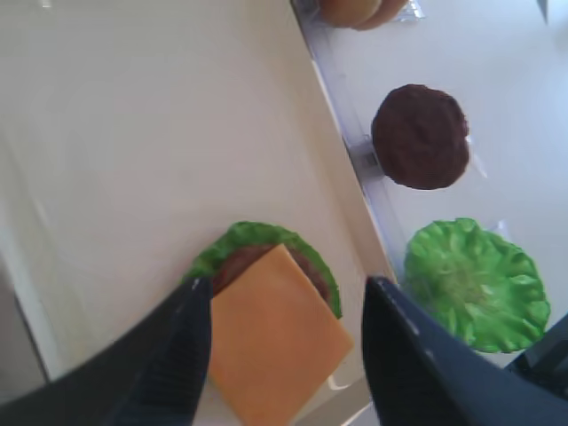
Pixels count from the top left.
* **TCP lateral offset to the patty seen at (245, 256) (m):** 0.025 to the left
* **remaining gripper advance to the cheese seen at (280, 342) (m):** 0.111
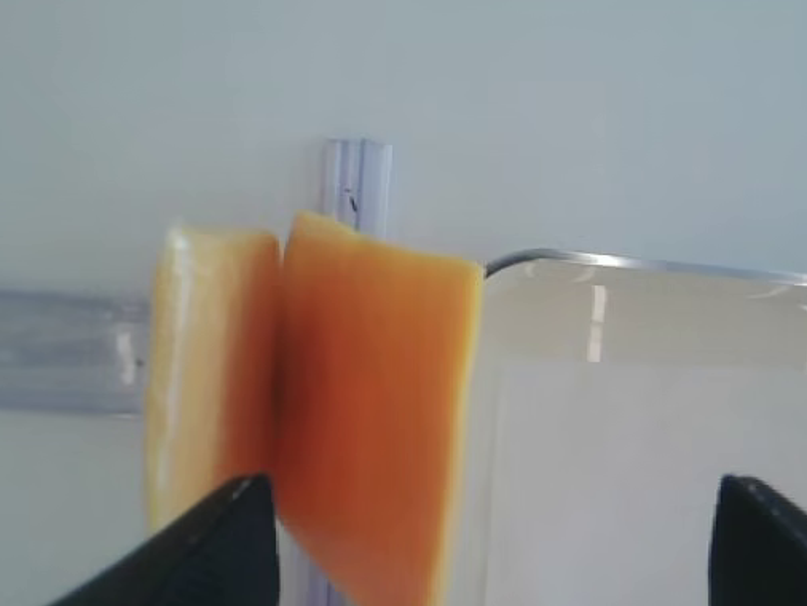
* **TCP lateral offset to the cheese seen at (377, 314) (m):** 0.025 to the left
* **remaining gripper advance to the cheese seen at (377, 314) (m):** 0.055
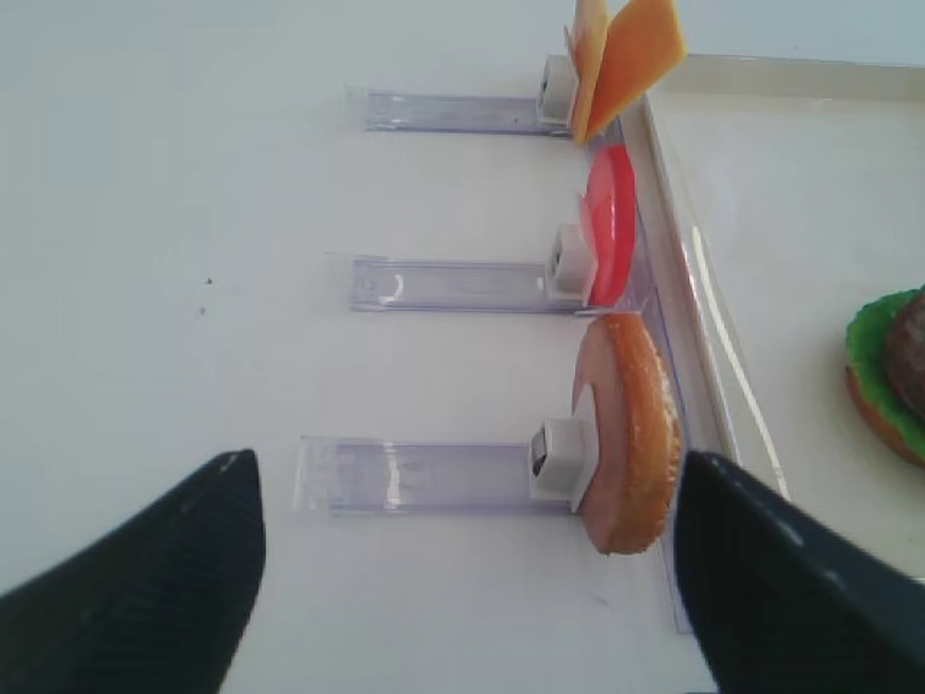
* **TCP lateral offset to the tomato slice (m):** 0.072 to the right
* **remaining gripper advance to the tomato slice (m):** 0.237
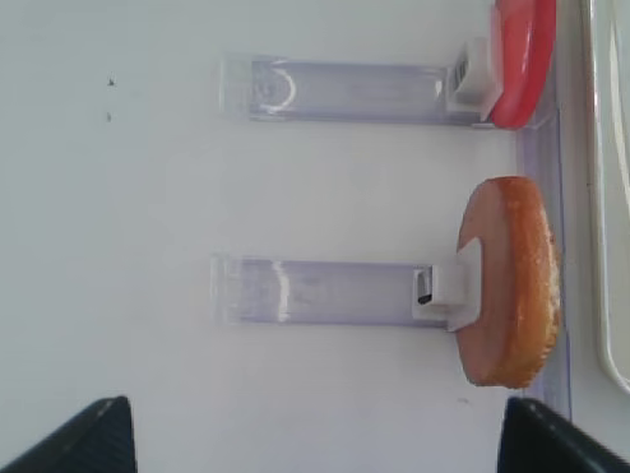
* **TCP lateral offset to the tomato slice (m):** 0.098 to the right
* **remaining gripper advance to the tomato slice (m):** 0.198
